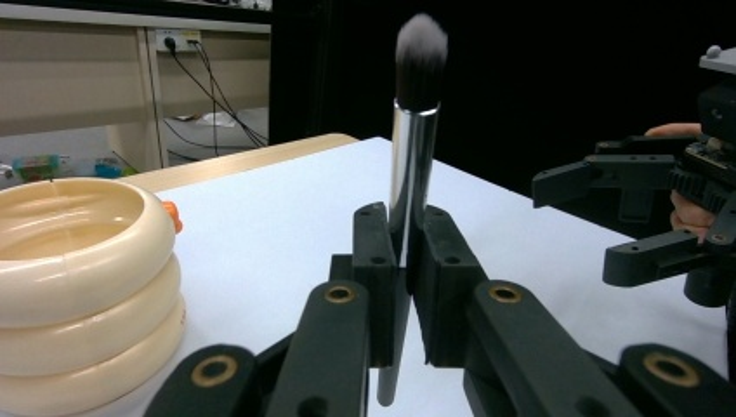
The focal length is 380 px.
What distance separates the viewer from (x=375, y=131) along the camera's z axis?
1404mm

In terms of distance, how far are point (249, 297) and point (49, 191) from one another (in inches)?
5.67

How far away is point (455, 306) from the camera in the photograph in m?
0.078

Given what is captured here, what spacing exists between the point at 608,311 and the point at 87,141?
245.3cm

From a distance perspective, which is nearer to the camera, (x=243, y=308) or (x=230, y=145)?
(x=243, y=308)

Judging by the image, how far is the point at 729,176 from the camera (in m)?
0.210

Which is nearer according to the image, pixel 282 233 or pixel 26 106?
pixel 282 233

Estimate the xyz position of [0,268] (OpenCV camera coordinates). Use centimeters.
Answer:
(-15.1, 2.4, 15.4)

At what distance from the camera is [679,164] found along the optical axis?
0.237m

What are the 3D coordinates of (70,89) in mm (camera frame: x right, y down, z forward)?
(-1078, -433, 1353)

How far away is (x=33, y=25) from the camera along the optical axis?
3.958 ft

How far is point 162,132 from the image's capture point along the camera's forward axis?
167.5cm

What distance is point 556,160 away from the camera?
0.968m

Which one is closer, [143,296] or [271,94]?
[143,296]

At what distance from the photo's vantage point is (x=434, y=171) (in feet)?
1.933

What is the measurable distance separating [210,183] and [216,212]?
7.1cm

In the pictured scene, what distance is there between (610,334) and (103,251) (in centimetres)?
37.2
